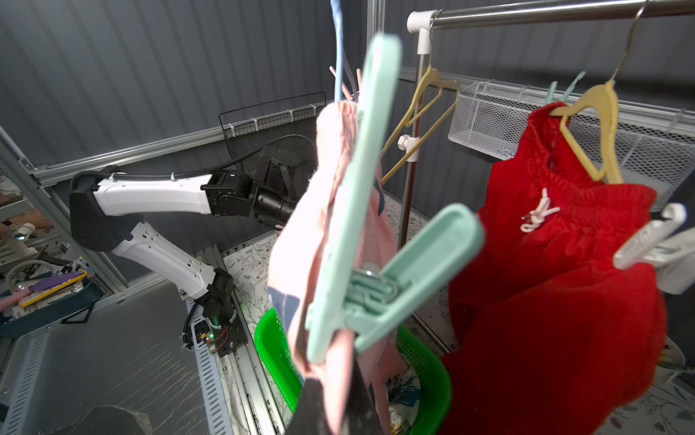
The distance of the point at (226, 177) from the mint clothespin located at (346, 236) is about 44.2 centimeters.
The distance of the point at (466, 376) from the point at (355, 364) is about 49.4 centimeters.
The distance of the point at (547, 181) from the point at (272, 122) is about 72.7 centimeters.
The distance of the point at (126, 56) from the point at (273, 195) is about 49.9 centimeters.
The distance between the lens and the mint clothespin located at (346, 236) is 6.2 centimeters.
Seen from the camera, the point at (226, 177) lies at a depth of 44.8 centimeters.
